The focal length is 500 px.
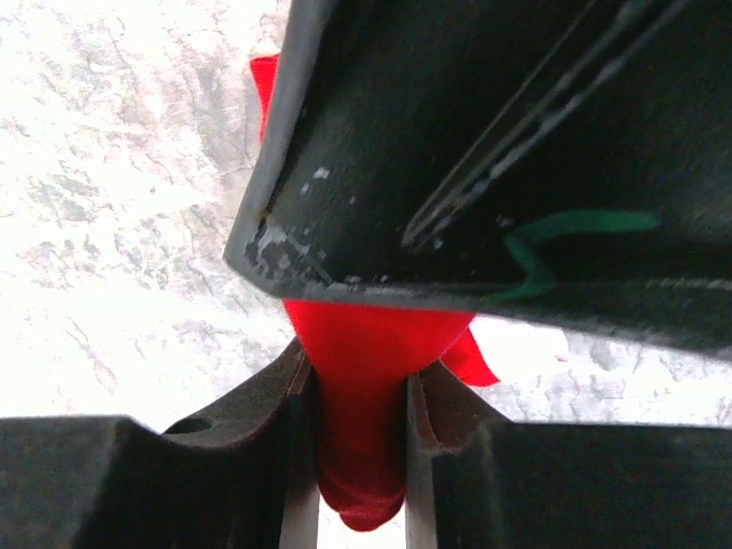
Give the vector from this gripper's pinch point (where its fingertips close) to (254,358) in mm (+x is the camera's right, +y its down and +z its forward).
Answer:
(-36, 9, 12)

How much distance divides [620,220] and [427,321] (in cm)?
5.1

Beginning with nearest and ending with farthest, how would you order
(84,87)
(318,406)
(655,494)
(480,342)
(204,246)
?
(655,494), (318,406), (84,87), (204,246), (480,342)

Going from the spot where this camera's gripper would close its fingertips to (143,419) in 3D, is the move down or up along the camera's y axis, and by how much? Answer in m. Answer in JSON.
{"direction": "down", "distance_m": 0.031}

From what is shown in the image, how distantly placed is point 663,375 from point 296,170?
0.557ft

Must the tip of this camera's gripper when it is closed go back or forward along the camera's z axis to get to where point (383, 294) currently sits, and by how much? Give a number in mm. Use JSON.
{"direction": "back", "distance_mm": 73}

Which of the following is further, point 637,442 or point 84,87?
point 84,87

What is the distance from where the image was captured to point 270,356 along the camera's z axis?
162mm

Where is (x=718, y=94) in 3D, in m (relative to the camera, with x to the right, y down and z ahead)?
(0.032, -0.016, 0.043)

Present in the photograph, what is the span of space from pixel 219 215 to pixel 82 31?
5.2cm

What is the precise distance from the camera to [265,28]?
0.387ft

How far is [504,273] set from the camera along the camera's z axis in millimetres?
64

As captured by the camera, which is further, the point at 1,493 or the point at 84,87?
the point at 84,87

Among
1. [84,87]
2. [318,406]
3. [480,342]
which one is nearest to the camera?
[318,406]

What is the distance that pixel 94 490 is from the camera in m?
0.031

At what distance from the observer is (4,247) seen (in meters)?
0.139

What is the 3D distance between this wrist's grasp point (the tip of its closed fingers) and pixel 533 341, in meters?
0.059

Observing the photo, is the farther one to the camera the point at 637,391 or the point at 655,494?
the point at 637,391

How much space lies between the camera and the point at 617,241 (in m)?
0.055

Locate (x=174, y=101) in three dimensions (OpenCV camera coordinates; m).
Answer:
(-0.047, -0.043, 0.124)

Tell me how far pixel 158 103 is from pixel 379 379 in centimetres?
8.7

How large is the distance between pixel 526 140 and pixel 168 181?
0.107 metres

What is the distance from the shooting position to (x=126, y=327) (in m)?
0.153

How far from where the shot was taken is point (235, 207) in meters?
0.138

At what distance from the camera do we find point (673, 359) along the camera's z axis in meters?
0.175

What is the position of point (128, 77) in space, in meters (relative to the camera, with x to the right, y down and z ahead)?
(-0.057, -0.048, 0.121)

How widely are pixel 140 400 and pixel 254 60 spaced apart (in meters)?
0.115
